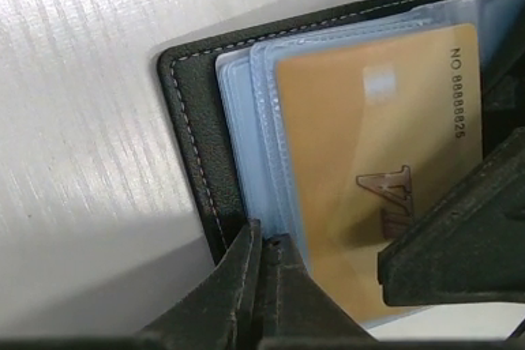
The lateral shift required before the jaws line up with the card holder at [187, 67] is 2.0 centimetres to the left.
The forward offset of the card holder from the gripper's fingertips along the tool axis is 2.3 centimetres.
The left/right displacement of the gold card relative to the tool tip is 2.9 centimetres to the right.
